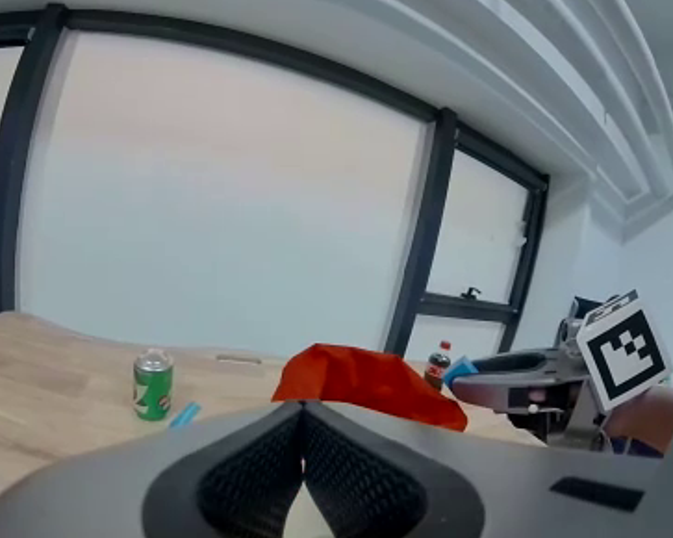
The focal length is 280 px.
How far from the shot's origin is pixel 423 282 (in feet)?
4.129

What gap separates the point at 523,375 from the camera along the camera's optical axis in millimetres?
233

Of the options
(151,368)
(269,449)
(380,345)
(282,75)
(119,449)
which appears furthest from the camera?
(380,345)

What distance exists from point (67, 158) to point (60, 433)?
0.950 m

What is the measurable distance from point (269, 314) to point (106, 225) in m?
0.705

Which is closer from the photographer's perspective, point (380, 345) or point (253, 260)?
point (253, 260)

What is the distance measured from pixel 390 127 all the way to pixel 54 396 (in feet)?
4.550

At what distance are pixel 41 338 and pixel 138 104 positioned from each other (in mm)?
827

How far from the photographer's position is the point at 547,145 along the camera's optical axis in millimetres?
1170

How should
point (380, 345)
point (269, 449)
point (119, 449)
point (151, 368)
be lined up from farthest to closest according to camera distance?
point (380, 345)
point (151, 368)
point (269, 449)
point (119, 449)

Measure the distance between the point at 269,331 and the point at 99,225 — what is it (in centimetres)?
76.9

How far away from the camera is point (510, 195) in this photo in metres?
1.491

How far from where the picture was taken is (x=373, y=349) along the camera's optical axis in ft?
4.316

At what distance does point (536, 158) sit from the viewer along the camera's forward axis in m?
1.347

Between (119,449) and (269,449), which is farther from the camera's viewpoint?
(269,449)

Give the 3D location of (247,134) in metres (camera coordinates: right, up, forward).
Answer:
(-0.316, 0.497, 0.931)

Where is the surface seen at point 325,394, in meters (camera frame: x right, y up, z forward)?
(-0.010, -0.141, 0.300)

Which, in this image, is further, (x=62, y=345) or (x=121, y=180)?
(x=121, y=180)

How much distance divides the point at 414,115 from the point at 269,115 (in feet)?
2.118

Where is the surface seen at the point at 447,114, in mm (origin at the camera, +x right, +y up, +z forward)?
(518, 695, 1156)

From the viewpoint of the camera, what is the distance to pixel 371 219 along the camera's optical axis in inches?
46.68

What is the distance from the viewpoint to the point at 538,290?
1.547 m

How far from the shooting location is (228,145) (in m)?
0.913
